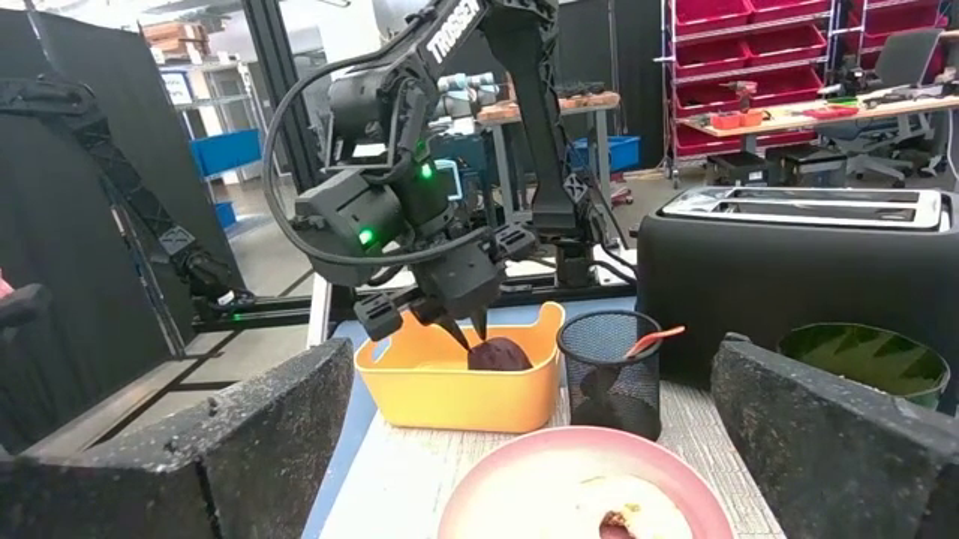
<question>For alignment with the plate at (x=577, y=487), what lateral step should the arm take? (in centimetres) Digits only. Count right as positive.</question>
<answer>6.3</answer>
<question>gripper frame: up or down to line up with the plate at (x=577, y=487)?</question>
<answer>down</answer>
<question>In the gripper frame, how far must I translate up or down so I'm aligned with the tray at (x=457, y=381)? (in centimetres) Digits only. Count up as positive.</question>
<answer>-18.8</answer>
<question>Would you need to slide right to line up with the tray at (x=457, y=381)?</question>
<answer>No.</answer>
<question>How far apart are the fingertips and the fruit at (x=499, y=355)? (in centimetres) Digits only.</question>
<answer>37.4</answer>
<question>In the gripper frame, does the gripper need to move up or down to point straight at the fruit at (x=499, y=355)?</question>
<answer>down</answer>
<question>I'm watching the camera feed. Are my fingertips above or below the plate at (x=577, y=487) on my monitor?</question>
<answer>Above.</answer>
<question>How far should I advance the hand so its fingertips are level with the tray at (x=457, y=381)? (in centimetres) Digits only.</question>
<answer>27.6</answer>
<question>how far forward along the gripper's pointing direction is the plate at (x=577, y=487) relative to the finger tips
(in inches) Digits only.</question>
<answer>7.7</answer>
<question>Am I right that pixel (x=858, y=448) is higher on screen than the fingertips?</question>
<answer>No.</answer>
